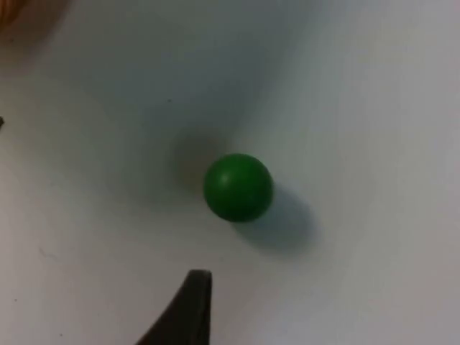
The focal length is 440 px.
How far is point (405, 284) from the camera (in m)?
0.287
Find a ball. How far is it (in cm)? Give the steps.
Location: (237, 187)
Edges: (203, 187), (274, 187)
Apparent size = 274 - 203 = 71 px
True size ≈ 4.2 cm
Distance = focal length × true size / apparent size = 440 × 4.2 / 71 = 26.0 cm
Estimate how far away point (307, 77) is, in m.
0.307
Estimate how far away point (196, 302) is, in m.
0.096
